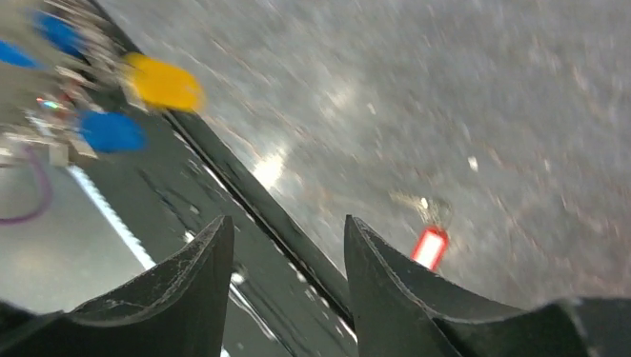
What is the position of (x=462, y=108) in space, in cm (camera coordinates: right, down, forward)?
(12.4, -6.0, 35.3)

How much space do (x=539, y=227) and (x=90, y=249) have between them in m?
0.447

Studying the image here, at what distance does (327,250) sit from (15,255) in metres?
0.383

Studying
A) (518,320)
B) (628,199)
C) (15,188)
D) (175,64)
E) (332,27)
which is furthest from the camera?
(15,188)

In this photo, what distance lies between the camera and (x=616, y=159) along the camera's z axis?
326mm

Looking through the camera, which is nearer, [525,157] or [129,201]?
[525,157]

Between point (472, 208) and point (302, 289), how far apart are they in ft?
0.551

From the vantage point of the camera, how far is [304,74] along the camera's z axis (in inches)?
15.23

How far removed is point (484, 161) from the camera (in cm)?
34.9

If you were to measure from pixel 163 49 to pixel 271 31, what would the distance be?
122 mm

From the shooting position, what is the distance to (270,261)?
1.293ft

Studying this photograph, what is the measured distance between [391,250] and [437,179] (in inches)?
10.31

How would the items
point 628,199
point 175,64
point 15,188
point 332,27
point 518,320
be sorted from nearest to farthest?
point 518,320, point 628,199, point 332,27, point 175,64, point 15,188

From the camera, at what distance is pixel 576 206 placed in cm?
33.3

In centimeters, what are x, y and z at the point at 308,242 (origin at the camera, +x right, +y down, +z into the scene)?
(-0.7, 6.0, 39.0)

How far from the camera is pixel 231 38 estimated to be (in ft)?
1.330

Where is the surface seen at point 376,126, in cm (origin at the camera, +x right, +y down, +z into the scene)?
(5.4, -4.7, 37.1)

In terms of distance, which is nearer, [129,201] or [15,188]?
[129,201]

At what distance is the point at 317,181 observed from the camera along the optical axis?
38.4cm

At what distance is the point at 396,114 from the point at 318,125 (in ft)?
0.233

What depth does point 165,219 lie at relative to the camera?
41.9cm

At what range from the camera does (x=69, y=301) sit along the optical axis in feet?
1.478

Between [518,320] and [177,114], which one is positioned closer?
[518,320]
